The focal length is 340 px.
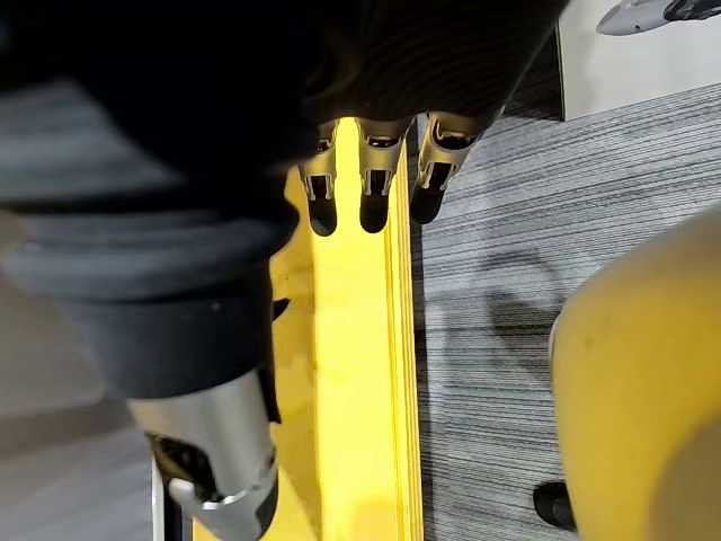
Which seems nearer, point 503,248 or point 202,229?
point 202,229

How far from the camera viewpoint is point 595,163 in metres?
0.493

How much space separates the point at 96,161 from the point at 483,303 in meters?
0.609

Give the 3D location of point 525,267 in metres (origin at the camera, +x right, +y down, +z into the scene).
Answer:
(0.289, -0.024, 0.551)

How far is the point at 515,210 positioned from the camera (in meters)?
0.556

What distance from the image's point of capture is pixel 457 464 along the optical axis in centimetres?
59.9

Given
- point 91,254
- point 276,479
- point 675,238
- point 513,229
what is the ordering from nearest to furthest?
point 91,254 < point 276,479 < point 675,238 < point 513,229

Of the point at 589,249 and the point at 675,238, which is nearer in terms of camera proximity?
the point at 675,238

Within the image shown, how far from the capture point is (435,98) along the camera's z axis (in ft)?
0.235

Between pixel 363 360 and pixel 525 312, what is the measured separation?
284mm

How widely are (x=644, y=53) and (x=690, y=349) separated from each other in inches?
16.87

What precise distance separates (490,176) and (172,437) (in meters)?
0.621

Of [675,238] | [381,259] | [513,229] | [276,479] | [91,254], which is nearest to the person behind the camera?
[91,254]

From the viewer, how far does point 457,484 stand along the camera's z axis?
0.598 meters

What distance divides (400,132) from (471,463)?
2.069 ft

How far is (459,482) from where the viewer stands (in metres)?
0.597

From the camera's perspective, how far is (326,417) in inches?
20.11

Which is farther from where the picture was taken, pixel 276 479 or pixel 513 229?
pixel 513 229

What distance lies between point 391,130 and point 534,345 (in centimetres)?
54.6

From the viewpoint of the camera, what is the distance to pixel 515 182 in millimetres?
556

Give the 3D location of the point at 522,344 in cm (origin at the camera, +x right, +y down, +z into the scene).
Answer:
(28.6, 10.1, 55.5)

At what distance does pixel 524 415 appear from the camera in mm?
551

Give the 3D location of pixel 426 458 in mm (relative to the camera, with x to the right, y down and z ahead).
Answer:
(146, 325, 627)
